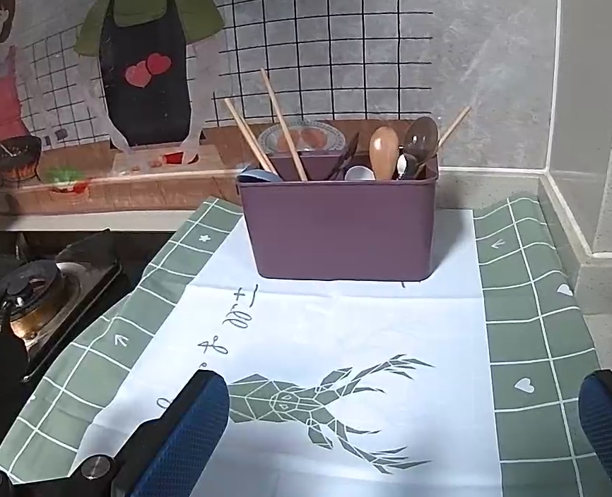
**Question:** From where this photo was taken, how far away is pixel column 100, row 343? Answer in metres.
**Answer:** 0.364 m from the camera.

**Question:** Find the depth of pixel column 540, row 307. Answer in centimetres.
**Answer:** Maybe 33.1 cm.

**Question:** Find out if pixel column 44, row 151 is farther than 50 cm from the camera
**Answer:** Yep.

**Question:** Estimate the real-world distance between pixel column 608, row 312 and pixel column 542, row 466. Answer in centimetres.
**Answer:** About 18.4 cm apart.

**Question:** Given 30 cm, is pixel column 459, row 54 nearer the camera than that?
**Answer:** Nope.

